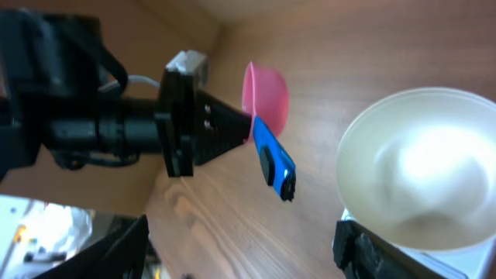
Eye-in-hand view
Input: Which way must you shift to be aligned with the pink scoop @ [266, 95]: left or right?
Output: I'm going with right.
Input: Vertical offset of the pink scoop @ [266, 95] w.r.t. gripper axis, tool frame. In m, please.
Output: Nudge it 0.018 meters up.
Input: What forward distance along the gripper's pointing direction separates the fingertips from the pink scoop @ [266, 95] in m?
Output: Approximately 0.130 meters.
